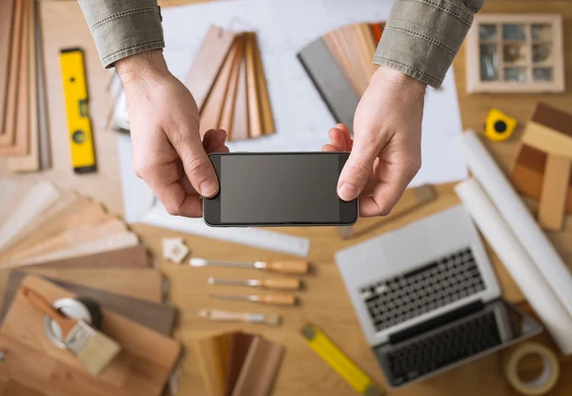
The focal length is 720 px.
Estimate how far from the lens the metal ruler at pixel [231, 233] is. (Unit: m) Format: JSON -> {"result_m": 1.72}
Quick check: how far is the metal ruler at pixel [231, 233] from the laptop keyboard at pixel [422, 289] in m? Format: JSON -> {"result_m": 0.47}
What does the laptop keyboard at pixel [422, 289] measure lengthwise in m? Format: JSON -> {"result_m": 0.27}
